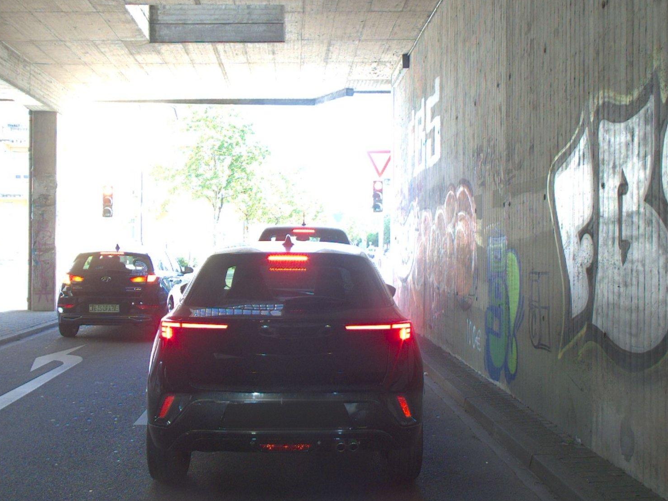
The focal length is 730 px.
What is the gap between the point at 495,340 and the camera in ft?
26.4

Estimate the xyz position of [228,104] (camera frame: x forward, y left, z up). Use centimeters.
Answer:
(1750, 253, 334)

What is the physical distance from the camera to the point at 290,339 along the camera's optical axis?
4.24 metres

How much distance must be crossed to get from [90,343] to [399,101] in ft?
25.2

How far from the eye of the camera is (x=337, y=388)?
4.30m

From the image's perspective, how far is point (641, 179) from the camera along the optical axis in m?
4.73

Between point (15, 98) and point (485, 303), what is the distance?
10.1 m

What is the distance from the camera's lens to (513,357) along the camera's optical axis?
23.9ft

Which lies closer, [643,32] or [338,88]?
[643,32]

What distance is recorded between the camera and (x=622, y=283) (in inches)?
196

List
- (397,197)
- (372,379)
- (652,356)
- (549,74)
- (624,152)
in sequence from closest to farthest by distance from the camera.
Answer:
(372,379), (652,356), (624,152), (549,74), (397,197)

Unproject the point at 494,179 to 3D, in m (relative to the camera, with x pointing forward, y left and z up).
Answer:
(8.03, -1.76, 0.75)

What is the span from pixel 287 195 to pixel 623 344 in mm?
72922

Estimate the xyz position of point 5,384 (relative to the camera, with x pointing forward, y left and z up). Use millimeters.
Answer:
(7874, 3560, -1382)

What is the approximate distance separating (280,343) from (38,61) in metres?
11.2

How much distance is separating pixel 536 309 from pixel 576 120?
1.68m

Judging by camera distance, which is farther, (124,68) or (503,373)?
(124,68)

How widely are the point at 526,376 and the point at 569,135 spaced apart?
2.28m

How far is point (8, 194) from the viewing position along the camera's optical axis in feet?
153

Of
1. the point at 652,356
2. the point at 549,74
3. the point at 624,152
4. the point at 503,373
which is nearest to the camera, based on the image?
the point at 652,356

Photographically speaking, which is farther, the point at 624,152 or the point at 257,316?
the point at 624,152

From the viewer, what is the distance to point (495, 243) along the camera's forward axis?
26.3 feet

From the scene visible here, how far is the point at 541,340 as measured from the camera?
6.57 m
